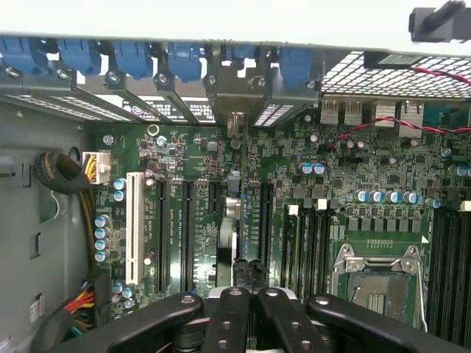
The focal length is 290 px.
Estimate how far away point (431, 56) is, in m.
0.08
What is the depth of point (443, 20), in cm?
7.6
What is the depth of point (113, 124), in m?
0.23
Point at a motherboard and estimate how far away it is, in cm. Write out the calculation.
Position in the image: (334, 213)
Edges: (96, 213), (433, 224)
Apparent size = √((433 - 96)² + (224 - 213)²) = 337 px
Physical size ≈ 27.4 cm
Depth = focal length × physical size / apparent size = 290 × 27.4 / 337 = 23.6 cm
